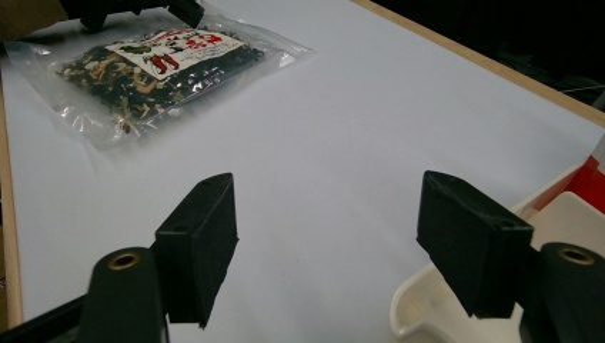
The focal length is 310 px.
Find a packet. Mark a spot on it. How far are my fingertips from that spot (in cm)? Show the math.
Where the fingertips would meet: pixel (326, 189), depth: about 11.2 cm
Packet: pixel (114, 89), depth: about 30.4 cm
Forward = object depth - fingertip depth = 30.4 - 11.2 = 19.2 cm
Right of the fingertips: about -19.4 cm
Down from the fingertips: about -8.8 cm
Distance = sqrt(forward^2 + right^2 + down^2) = sqrt(19.2^2 + (-19.4)^2 + (-8.8)^2) = 28.7 cm
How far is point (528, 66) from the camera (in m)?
1.780
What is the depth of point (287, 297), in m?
0.193
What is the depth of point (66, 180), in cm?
24.8
